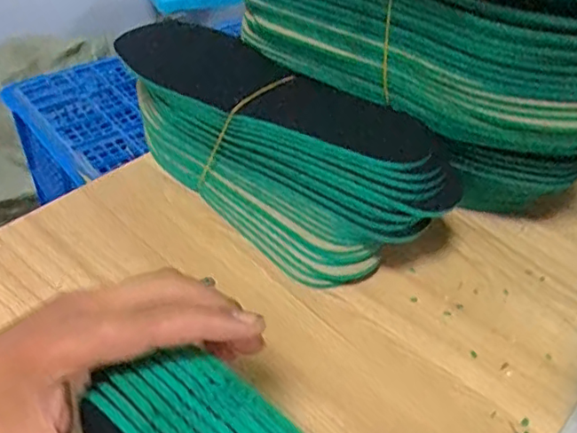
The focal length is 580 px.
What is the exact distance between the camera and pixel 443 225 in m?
0.449

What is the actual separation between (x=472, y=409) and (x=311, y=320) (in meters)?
0.111

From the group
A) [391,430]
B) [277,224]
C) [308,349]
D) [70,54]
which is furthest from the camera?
[70,54]

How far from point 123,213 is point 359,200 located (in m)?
0.189

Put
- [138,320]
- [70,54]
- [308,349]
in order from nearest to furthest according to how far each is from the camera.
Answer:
[138,320] → [308,349] → [70,54]

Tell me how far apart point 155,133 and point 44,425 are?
0.295 m

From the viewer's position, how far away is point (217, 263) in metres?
0.415

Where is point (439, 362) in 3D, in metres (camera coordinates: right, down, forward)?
(0.094, 0.091, 0.361)

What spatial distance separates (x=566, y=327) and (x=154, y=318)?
0.285 m

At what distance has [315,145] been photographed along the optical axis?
1.249 ft

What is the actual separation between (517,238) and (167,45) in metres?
0.320

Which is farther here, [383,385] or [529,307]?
[529,307]

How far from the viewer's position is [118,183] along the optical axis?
0.465 m

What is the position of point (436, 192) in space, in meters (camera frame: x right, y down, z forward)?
(0.093, -0.015, 0.367)

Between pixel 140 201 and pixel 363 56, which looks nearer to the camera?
pixel 363 56

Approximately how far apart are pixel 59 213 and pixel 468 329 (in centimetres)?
30.9

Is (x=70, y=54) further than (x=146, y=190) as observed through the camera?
Yes

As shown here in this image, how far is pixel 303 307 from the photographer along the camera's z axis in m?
0.388

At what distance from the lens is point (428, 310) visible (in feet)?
1.284

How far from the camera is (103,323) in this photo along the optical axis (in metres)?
0.231

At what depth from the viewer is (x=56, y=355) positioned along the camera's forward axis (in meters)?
0.230

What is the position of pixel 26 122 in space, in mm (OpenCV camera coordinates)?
(-466, -168, 1033)

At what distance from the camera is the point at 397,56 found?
375mm
